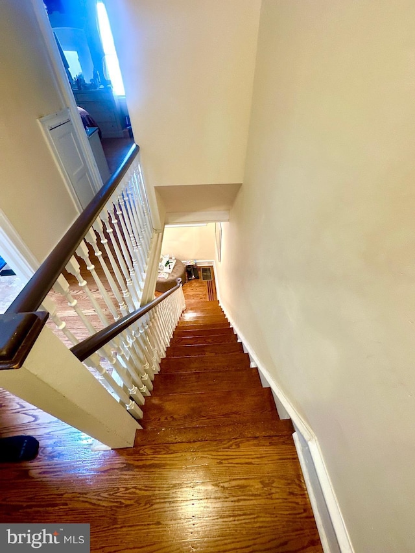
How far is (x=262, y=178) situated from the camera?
5.22 ft

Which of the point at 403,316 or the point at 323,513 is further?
the point at 323,513

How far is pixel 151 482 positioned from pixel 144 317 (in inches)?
36.8

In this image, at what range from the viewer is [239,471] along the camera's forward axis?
3.52 feet

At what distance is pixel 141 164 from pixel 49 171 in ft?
2.57

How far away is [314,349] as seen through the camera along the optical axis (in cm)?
91

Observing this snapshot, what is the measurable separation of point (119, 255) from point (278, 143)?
1.14 m

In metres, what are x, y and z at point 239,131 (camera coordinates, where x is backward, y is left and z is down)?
(-2.03, -0.28, -1.26)

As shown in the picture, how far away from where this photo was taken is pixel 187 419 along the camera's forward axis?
51.3 inches

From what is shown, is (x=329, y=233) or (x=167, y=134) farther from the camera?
(x=167, y=134)

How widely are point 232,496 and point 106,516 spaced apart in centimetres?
52

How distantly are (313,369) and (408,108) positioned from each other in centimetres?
85

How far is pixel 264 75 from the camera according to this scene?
1.46m

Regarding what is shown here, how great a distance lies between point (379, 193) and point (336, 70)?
444mm

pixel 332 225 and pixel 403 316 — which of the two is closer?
pixel 403 316

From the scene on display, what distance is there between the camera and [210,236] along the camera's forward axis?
5.80 m

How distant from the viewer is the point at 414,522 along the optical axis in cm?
52

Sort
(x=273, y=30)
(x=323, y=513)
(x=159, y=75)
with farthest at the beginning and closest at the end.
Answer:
(x=159, y=75), (x=273, y=30), (x=323, y=513)

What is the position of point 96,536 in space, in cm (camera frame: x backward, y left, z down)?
(-91, 43, 101)

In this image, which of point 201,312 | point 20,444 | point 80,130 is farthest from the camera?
point 201,312

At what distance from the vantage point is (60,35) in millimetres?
5184

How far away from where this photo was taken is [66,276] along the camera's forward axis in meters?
2.26

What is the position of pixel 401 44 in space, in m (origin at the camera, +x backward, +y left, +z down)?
(-0.47, -0.39, -0.47)
